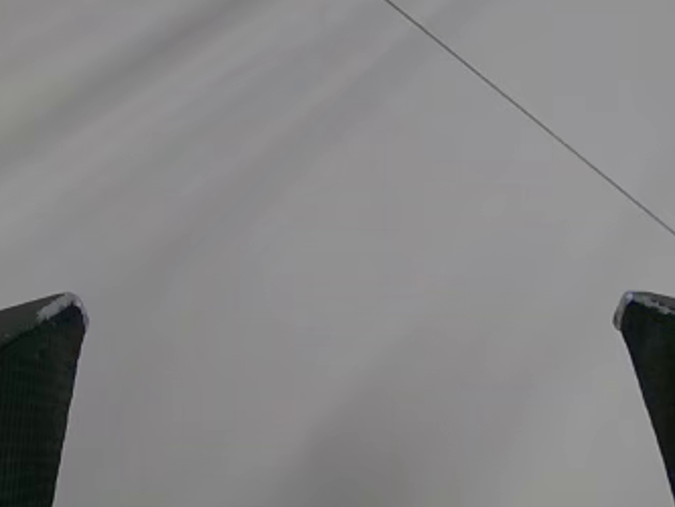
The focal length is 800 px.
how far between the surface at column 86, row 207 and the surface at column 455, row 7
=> 175 millimetres
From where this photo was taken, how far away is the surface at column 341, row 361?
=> 217 millimetres
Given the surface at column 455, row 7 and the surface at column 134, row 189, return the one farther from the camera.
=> The surface at column 455, row 7
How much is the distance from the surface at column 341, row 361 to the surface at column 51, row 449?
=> 134 millimetres
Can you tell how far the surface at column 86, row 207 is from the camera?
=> 224 millimetres
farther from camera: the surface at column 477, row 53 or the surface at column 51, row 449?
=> The surface at column 477, row 53
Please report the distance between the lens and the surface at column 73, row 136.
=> 235 millimetres
